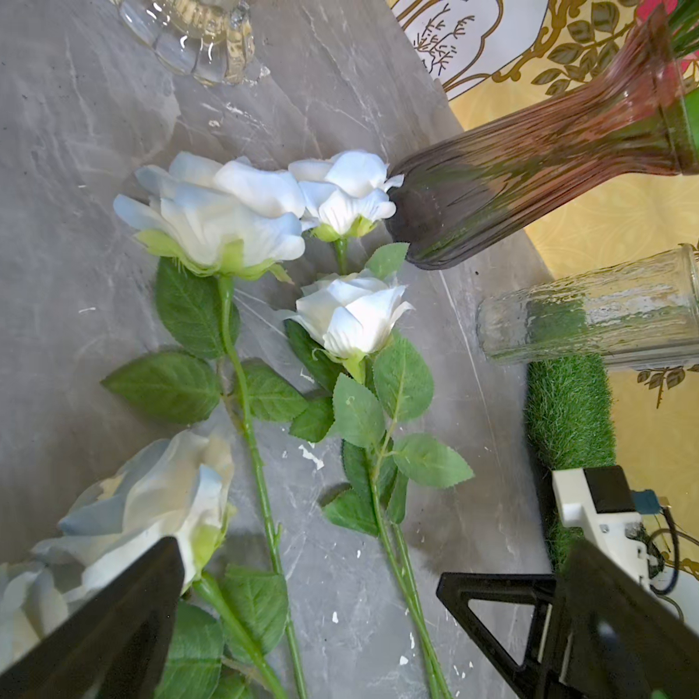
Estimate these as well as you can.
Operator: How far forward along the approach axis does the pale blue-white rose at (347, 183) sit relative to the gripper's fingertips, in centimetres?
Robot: 18.8 cm.
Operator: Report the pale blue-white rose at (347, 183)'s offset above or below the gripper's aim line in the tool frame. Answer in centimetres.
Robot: 6.0 cm up.
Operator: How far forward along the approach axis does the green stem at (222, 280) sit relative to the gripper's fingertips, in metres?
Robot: 0.141 m.
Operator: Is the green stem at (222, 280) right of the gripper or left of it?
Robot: Left.
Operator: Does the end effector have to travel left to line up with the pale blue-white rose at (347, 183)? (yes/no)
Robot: Yes.
